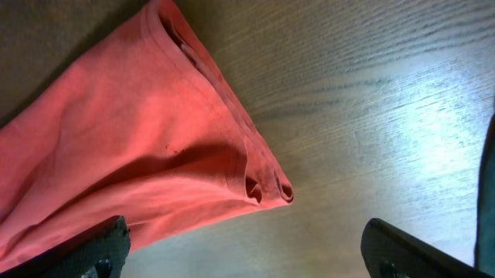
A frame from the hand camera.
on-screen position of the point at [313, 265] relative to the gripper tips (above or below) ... below
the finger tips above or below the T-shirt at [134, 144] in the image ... below
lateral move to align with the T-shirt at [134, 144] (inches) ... left 3
